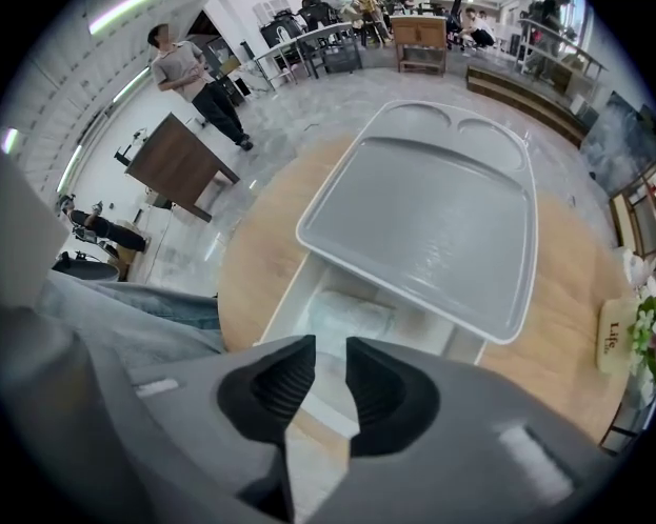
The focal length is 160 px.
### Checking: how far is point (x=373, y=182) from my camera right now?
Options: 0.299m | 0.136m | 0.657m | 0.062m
0.136m

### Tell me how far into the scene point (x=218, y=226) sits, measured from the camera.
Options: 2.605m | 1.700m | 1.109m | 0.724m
1.109m

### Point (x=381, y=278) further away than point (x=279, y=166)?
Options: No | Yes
No

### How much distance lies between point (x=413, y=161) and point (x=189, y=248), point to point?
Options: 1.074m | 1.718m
1.718m

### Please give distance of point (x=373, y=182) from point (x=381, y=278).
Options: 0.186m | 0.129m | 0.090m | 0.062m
0.090m

